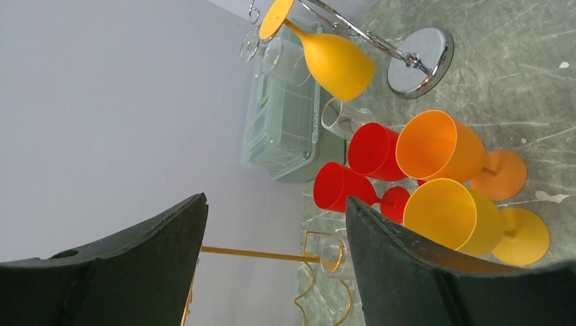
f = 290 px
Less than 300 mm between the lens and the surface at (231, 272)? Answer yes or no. no
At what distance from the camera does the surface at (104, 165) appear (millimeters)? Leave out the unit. 657
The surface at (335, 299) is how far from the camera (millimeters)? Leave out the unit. 652
